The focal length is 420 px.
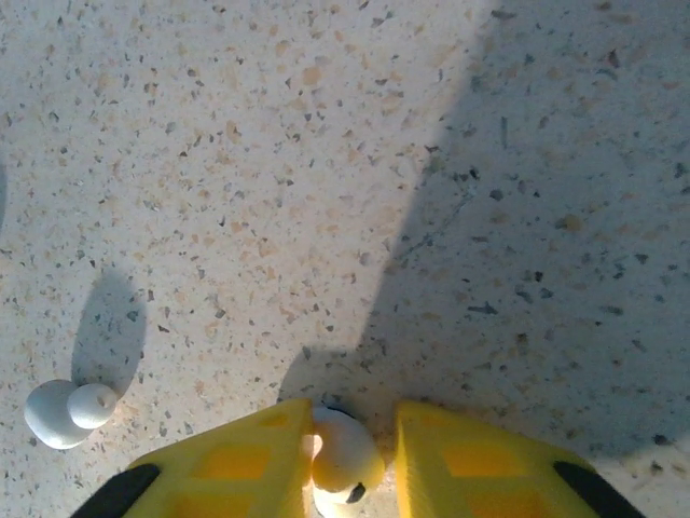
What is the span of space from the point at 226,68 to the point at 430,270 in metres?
0.069

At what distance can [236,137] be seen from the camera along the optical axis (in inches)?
4.04

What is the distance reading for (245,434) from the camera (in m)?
0.073

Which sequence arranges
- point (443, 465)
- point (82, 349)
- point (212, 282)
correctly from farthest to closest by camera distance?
point (82, 349) > point (212, 282) > point (443, 465)

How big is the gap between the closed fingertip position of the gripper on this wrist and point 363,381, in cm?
0.9

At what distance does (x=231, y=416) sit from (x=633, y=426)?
90 mm

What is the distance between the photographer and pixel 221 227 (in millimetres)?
107

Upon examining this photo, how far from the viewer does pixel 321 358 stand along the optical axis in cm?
9.9

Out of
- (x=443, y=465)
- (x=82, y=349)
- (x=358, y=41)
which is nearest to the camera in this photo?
(x=443, y=465)

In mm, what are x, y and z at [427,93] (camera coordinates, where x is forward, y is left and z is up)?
(84, -16, 34)

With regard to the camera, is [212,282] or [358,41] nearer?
[358,41]

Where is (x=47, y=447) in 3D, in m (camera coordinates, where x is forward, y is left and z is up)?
(0.143, 0.102, -0.063)

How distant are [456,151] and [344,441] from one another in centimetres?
6.4

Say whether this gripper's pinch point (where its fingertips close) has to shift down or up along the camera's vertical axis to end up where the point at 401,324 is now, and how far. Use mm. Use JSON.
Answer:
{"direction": "up", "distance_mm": 22}

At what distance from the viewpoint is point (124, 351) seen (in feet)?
0.407

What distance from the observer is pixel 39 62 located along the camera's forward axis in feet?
0.417

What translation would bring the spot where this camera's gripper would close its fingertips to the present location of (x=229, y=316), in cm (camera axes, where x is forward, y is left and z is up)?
(1.5, 3.2, 2.1)

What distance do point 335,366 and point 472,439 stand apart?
0.036 metres

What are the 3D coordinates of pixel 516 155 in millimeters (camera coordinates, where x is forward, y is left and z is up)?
(79, -32, 20)

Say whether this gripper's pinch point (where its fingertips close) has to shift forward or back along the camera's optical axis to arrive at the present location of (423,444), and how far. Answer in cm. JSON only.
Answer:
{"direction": "back", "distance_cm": 2.4}

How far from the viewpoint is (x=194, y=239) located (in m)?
0.110

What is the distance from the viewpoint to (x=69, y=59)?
4.81 inches

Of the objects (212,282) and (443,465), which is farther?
(212,282)

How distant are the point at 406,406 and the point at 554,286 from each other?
37mm

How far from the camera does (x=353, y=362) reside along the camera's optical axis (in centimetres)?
9.6

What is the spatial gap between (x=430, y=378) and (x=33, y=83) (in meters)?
0.145

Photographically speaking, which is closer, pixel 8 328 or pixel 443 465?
pixel 443 465
